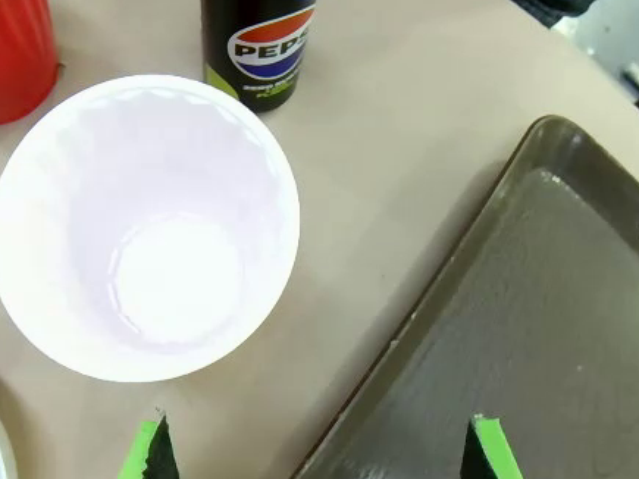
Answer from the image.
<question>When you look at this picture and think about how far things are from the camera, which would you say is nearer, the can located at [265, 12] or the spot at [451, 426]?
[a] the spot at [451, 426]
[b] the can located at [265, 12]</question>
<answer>[b]</answer>
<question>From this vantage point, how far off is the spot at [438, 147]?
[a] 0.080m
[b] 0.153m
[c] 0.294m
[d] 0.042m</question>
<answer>[c]</answer>
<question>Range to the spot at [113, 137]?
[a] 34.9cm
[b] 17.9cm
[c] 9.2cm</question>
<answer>[b]</answer>
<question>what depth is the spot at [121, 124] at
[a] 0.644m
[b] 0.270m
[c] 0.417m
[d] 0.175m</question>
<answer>[d]</answer>
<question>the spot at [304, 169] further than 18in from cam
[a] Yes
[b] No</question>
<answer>[b]</answer>
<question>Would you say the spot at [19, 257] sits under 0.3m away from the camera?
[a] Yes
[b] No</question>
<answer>[a]</answer>
